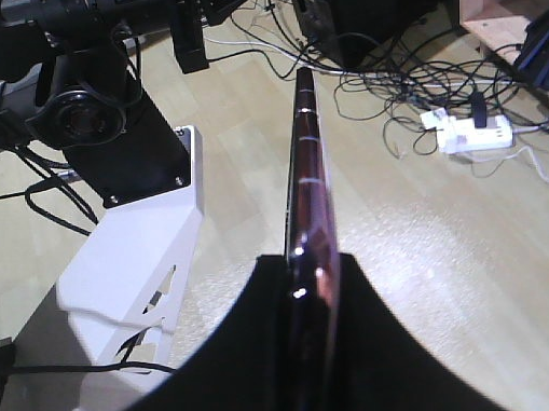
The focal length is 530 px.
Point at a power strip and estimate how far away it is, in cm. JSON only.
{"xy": [478, 133], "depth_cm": 139.7}
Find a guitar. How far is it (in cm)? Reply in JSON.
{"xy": [307, 158], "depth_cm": 13.8}
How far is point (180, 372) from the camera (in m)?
0.072
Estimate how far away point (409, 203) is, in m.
1.342
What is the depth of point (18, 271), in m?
1.463
